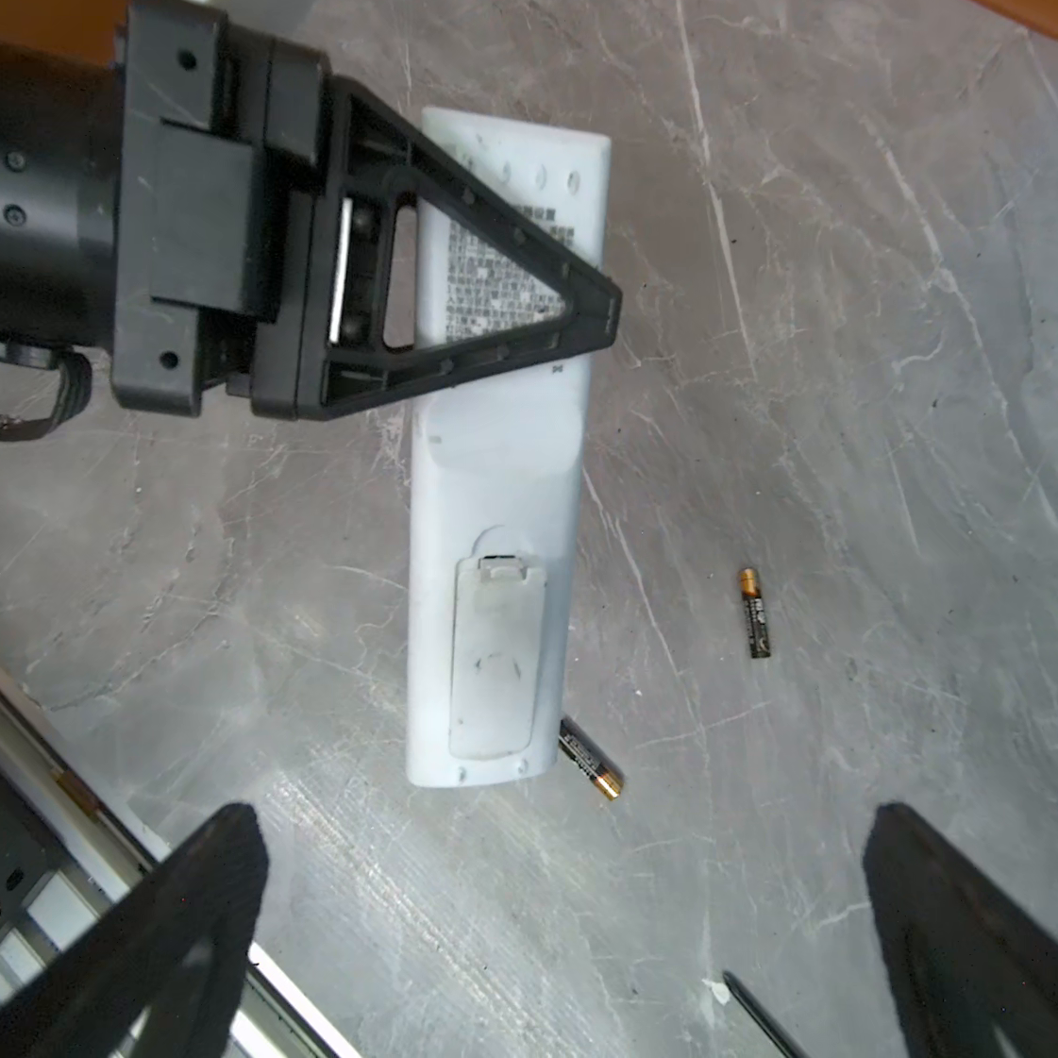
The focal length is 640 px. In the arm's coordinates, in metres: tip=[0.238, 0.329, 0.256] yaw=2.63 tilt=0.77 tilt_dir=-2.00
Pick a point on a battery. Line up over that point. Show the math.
Battery: pixel (749, 579)
Spot straight below the gripper: (602, 729)
Offset right in the picture: about 0.079 m
Offset up in the picture: about 0.070 m
Picture right, in the arm's axes = (cos(yaw), sin(yaw)) = (cos(2.63), sin(2.63)) = (-0.872, 0.490)
Picture up, in the arm's axes = (-sin(yaw), cos(yaw)) = (-0.490, -0.872)
Move = offset right * picture right + offset up * picture up = 0.079 * (-0.872, 0.490) + 0.070 * (-0.490, -0.872) = (-0.103, -0.022) m
Target = tip + move = (0.238, 0.329) + (-0.103, -0.022) = (0.135, 0.307) m
Length of the move = sqrt((-0.103)^2 + (-0.022)^2) = 0.105 m
Lined up before moving (within 0.02 m)? 0.105 >= 0.02, so no
